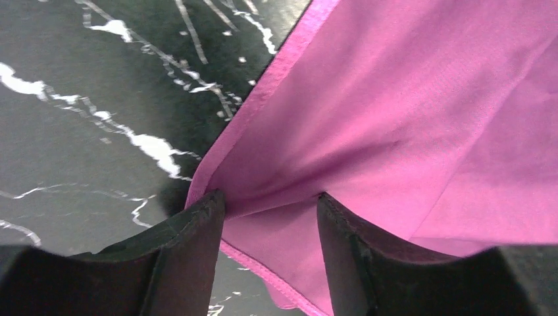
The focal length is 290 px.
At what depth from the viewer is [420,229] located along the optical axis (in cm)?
18.9

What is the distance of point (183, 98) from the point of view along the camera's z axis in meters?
0.118

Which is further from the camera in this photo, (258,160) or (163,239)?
(258,160)

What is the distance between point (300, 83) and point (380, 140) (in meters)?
0.053

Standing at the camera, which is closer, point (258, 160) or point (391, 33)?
point (391, 33)

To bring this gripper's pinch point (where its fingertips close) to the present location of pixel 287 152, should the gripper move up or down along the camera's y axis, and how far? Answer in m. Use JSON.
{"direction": "up", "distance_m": 0.022}

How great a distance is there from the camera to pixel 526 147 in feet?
0.598

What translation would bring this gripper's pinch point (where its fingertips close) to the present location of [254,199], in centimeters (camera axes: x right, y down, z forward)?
(-0.8, 0.3, 0.4)

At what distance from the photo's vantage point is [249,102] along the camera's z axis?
0.408 feet

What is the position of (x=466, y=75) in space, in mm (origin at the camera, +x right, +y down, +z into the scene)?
(91, -40, 132)

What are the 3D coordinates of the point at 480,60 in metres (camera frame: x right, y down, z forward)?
(0.095, -0.046, 0.130)

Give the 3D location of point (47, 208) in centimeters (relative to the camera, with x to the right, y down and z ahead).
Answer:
(-10.9, 2.3, 13.5)

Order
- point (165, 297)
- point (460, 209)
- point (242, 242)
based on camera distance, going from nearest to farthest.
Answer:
point (165, 297), point (242, 242), point (460, 209)

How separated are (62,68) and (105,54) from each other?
1.6 centimetres

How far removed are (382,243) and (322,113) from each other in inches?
2.68

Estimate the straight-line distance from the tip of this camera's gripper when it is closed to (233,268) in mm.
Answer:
75

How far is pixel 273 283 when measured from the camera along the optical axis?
18.4cm

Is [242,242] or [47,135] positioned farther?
[242,242]

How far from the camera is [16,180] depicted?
0.406ft

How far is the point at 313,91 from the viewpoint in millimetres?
124

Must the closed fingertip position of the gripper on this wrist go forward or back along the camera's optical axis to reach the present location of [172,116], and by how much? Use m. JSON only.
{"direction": "back", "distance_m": 0.028}

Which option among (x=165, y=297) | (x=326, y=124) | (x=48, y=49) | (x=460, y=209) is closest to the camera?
(x=165, y=297)

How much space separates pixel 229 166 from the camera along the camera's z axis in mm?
141

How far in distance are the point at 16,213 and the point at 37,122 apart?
55 mm

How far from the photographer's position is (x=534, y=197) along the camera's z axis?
0.724ft

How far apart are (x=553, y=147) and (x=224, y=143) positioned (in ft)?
0.711

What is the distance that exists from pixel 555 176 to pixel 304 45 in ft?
0.741
